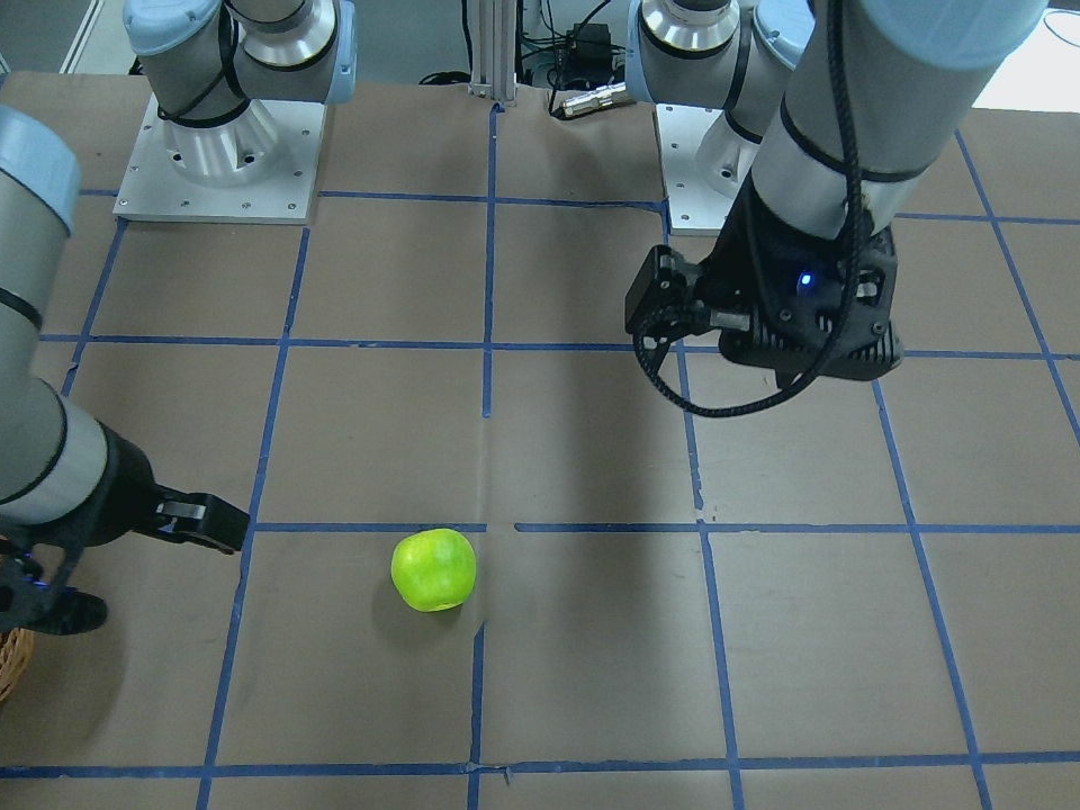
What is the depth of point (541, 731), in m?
0.750
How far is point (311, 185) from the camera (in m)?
1.084
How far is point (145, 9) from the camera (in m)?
0.890
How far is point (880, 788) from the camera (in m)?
0.740
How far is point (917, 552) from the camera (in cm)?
86.1
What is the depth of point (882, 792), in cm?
73.9
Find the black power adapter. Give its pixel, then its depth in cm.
(590, 56), 221.5 cm
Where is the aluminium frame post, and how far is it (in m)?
(493, 23), 1.092 m
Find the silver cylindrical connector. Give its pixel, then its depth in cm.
(603, 97), 117.3 cm
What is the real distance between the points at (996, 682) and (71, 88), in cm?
143.0
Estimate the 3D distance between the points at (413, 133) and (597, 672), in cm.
80.4
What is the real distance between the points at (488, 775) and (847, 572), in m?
0.429
